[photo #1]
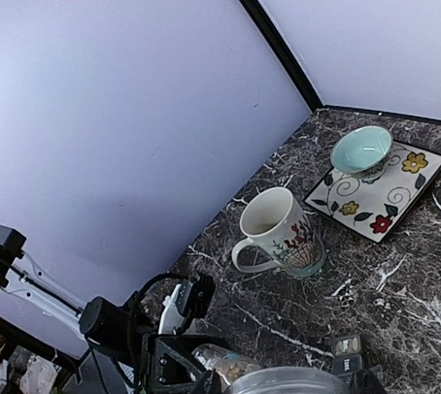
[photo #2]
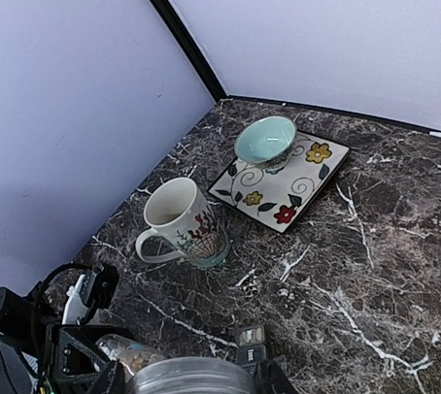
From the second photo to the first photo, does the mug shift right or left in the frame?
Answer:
Right
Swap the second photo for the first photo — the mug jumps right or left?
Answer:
Right
